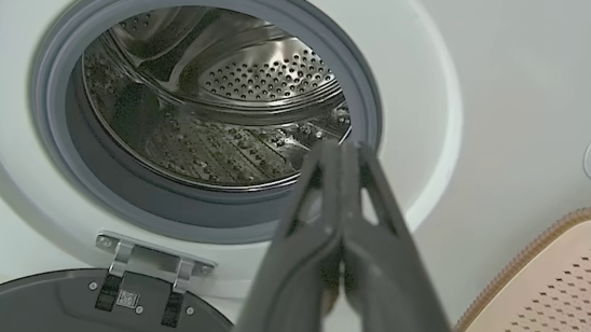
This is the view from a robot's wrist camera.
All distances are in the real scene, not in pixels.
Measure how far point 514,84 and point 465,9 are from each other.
9.5 cm

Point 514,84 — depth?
47.2 cm

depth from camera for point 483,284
67.2 cm

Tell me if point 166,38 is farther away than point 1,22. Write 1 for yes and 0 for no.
1

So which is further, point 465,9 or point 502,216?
Point 502,216

